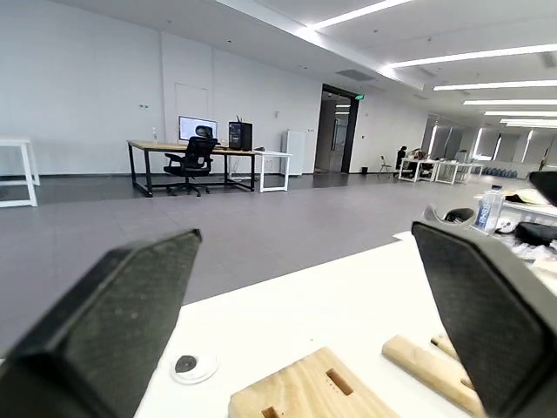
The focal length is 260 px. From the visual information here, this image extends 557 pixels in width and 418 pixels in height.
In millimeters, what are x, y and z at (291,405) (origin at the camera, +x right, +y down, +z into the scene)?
(2, 183, 264)

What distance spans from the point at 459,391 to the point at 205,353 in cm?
32.0

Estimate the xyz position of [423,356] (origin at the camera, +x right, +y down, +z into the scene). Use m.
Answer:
(0.175, 0.177, 0.347)

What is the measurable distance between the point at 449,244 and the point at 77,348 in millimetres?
89

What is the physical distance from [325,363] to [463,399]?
15.5 cm

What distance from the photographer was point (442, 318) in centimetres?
8.1

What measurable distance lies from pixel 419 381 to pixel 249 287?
12.72 inches

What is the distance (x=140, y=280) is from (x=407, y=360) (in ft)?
1.24

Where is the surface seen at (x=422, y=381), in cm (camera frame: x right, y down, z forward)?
(16.6, 20.1, 33.2)

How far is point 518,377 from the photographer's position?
53 millimetres

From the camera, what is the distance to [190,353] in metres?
0.37

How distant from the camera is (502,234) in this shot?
1.01m

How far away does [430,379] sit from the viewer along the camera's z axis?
1.041 feet

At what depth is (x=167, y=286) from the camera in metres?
0.07

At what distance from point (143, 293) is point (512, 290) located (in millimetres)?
83

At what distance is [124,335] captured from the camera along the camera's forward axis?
0.188 ft

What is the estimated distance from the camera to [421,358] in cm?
34.3

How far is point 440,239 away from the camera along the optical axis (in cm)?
7.9
